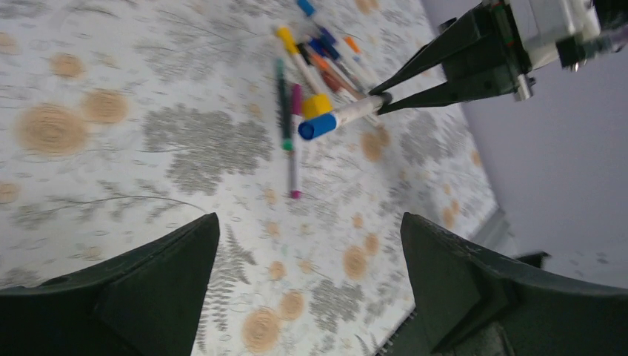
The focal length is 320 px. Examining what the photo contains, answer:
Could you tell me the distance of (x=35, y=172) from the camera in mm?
221

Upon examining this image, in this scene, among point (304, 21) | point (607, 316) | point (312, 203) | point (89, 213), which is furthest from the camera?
point (304, 21)

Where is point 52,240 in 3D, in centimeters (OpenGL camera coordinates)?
(-18.2, -4.1, -21.8)

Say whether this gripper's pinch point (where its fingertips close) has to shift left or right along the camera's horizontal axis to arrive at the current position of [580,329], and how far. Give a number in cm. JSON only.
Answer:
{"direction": "right", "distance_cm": 4.6}

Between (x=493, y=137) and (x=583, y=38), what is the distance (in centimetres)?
60.4

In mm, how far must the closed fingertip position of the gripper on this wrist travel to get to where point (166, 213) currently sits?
174

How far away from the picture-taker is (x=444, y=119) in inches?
25.76

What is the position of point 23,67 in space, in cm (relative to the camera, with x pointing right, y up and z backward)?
(-21.2, 8.3, -22.9)

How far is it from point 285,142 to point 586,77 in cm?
59.8

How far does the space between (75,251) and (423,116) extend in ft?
1.84

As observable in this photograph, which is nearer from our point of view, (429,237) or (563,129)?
(429,237)

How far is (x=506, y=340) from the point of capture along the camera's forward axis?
69mm

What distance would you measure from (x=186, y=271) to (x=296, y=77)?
1.113 ft

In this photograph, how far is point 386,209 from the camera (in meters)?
0.47

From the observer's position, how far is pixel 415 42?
0.65 meters

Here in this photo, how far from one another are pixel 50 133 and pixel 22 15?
9.2 centimetres

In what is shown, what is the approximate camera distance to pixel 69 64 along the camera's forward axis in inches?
9.75

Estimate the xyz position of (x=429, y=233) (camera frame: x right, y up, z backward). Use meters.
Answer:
(0.041, -0.019, -0.114)

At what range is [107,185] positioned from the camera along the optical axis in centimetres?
24.7

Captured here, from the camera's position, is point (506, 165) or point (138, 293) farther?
point (506, 165)

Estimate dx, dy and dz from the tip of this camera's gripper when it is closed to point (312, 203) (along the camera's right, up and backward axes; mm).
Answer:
(-2, -7, -228)

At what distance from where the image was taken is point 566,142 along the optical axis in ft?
2.08

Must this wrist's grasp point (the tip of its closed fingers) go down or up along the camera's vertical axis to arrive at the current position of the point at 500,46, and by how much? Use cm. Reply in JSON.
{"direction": "up", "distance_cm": 11.4}

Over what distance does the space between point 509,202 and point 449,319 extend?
76.4 cm

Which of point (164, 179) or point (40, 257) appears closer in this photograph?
point (40, 257)

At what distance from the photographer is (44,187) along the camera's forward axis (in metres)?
0.22

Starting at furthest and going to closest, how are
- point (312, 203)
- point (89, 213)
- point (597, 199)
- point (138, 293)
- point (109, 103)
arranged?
point (597, 199)
point (312, 203)
point (109, 103)
point (89, 213)
point (138, 293)
